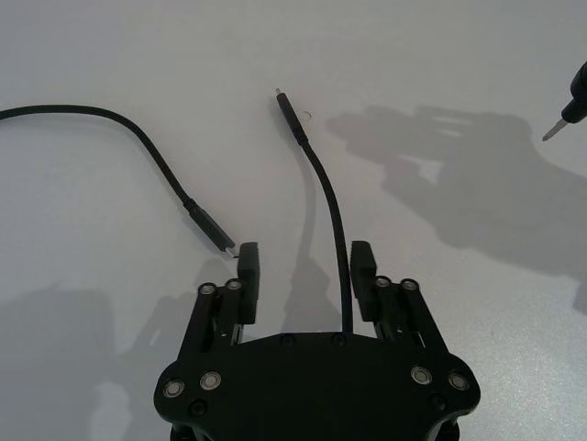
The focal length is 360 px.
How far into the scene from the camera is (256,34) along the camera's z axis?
259 millimetres

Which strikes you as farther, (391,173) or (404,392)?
(391,173)

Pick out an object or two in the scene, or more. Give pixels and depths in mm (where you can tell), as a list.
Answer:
- table [459,74]: 266 mm
- data cable [328,197]

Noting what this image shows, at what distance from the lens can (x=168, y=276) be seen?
0.603ft

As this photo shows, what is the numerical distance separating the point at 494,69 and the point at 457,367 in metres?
0.257

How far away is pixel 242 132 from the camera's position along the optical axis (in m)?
0.223

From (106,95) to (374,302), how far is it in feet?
0.654

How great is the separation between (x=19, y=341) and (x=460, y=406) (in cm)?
18.5

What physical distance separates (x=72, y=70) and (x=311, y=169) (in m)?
0.163

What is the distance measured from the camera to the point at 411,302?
14.1cm

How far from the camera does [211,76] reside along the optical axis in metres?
0.237

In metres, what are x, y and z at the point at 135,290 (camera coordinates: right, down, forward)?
(-0.079, 0.034, 0.179)

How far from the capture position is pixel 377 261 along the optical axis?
0.652 feet

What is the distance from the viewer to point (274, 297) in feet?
0.610

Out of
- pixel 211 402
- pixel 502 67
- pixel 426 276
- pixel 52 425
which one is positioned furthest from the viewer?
pixel 502 67

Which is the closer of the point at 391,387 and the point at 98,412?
the point at 391,387

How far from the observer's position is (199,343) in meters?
0.122

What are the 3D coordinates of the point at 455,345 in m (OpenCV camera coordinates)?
(0.083, 0.064, 0.184)
